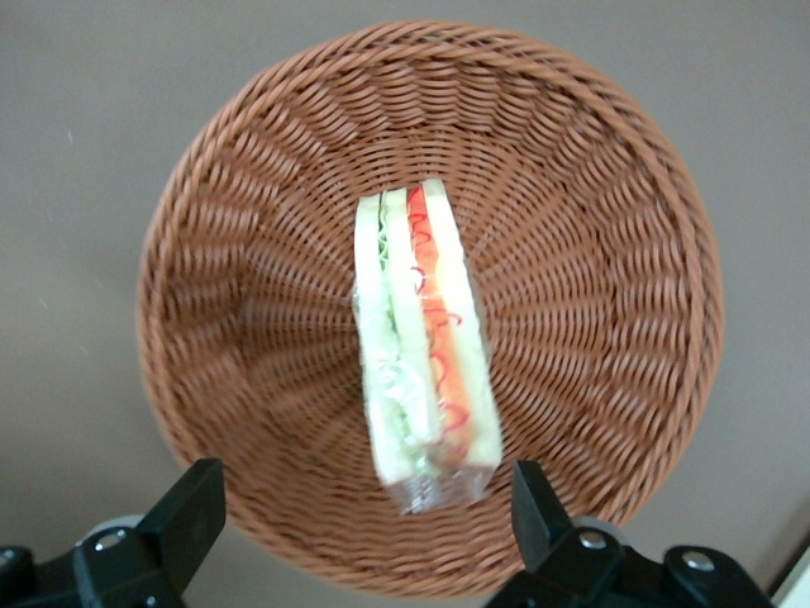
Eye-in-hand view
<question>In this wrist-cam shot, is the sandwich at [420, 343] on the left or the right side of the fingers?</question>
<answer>right</answer>
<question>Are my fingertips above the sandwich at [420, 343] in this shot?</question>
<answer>no</answer>
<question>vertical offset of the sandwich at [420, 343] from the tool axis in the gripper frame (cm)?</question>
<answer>up: 3.3 centimeters</answer>
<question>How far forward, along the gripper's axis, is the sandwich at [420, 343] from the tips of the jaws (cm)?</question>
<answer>3.9 centimeters</answer>
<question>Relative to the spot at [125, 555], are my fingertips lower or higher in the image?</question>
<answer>higher</answer>
